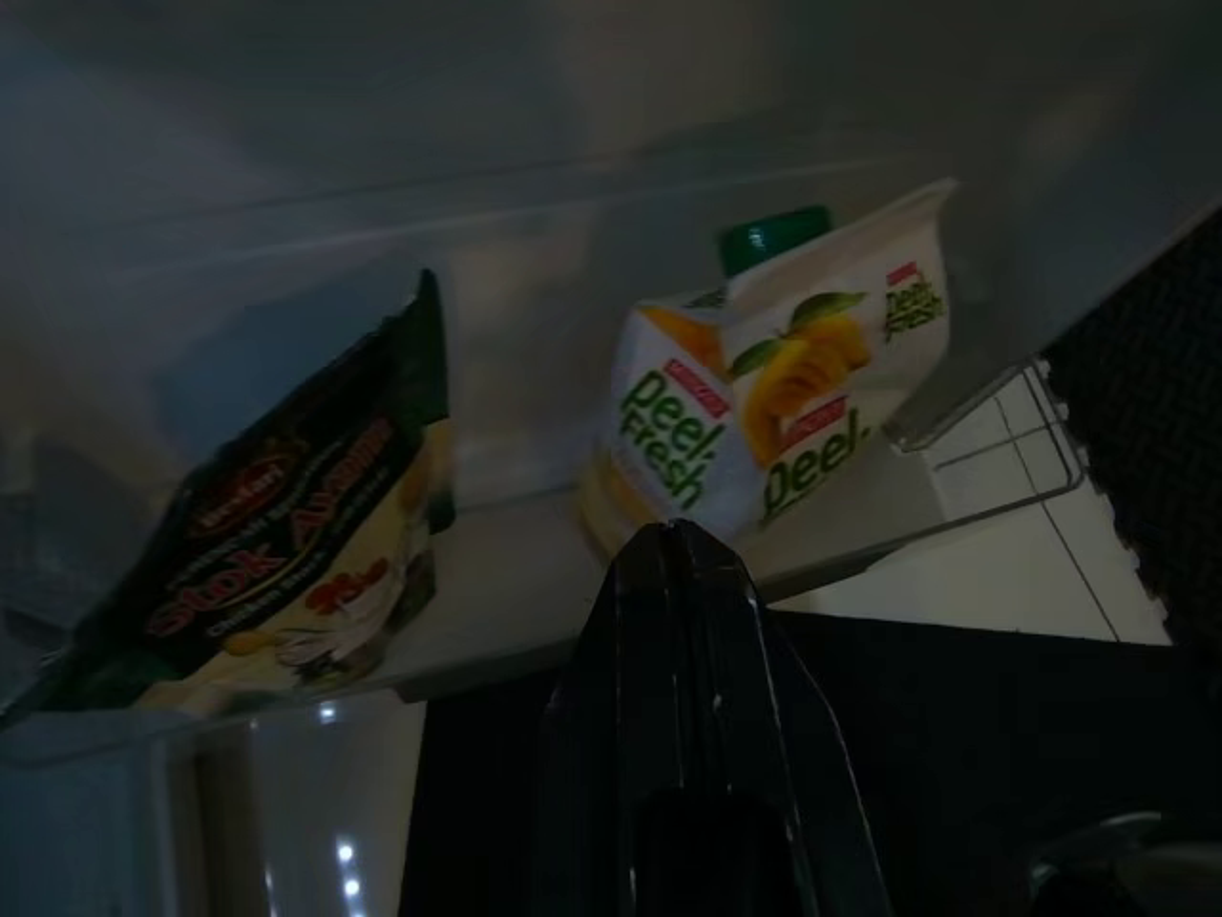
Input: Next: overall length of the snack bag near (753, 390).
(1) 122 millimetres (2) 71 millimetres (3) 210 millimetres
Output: 1
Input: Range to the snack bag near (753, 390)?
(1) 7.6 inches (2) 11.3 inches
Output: 1
